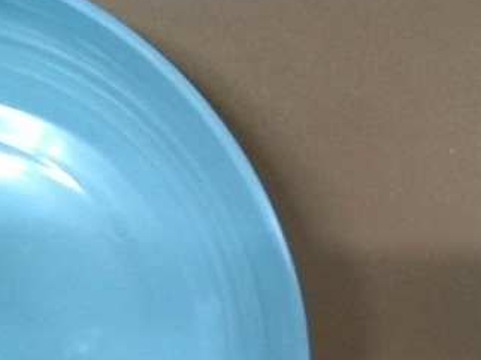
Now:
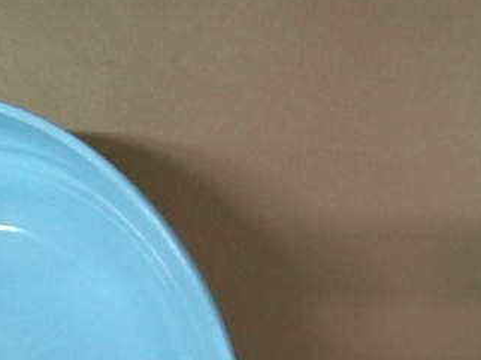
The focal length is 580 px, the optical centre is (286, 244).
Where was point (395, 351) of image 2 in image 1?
[440, 295]
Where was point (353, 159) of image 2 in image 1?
[377, 17]
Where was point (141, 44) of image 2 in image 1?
out of view
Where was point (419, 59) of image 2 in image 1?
out of view
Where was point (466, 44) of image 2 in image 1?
out of view
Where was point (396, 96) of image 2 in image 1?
out of view
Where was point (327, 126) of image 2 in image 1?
out of view
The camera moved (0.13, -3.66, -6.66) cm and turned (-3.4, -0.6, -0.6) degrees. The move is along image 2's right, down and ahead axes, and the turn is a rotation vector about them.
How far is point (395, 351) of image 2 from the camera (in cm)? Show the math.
Match in image 1: (440, 295)
Lens distortion: small
With the camera's turn undone = (440, 295) rotated by (3.4, 0.6, 0.6) degrees = (446, 262)
Shift in y = 262 - 351 = -89 px
Pixels from centre = 262 - 244 = 18 px
Depth = (focal length * move down - pixels from centre * move ahead) / shift = (580 * (-3.66) - 18 * (-6.66)) / (-89) = (-2122.8 - (-119.88)) / (-89) = -2002.92 / (-89) = 22.5 cm
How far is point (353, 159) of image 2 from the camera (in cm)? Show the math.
Match in image 1: (377, 17)
Lens distortion: small
With the camera's turn undone = (377, 17) rotated by (3.4, 0.6, 0.6) degrees = (388, -23)
Shift in y = -23 - 159 = -182 px
Pixels from centre = -23 - 244 = -267 px
Depth = (focal length * move down - pixels from centre * move ahead) / shift = (580 * (-3.66) - (-267) * (-6.66)) / (-182) = (-2122.8 - 1778.22) / (-182) = -3901.02 / (-182) = 21.4 cm
